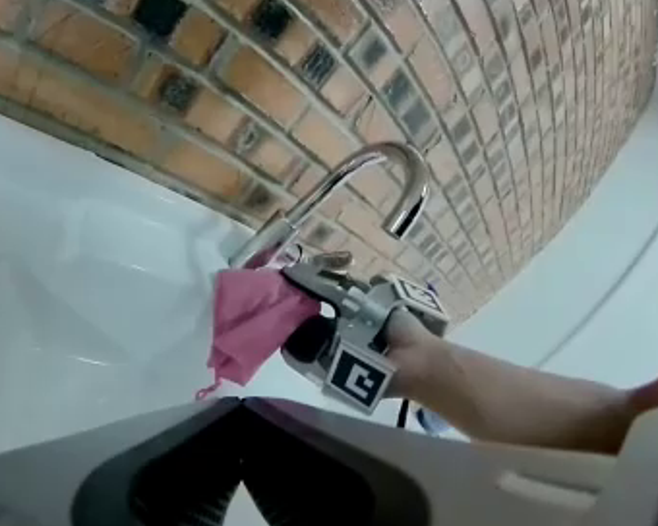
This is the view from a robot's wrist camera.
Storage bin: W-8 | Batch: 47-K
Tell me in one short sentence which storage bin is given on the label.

The storage bin is W-8.

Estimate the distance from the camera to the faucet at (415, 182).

26.6 cm

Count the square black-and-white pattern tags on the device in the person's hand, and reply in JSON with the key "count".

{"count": 2}

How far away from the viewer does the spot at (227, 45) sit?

25.4 cm

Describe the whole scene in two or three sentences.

A person's hand holds a gripper device that is pressing a pink cloth near the base of a curved chrome faucet. The faucet stands on a glossy white surface in front of a wall of tan and dark tiles. Part of another gripper, with dark jaws, shows along the bottom edge.

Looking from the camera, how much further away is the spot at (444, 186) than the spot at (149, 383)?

36.3 cm

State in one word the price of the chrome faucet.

Unknown

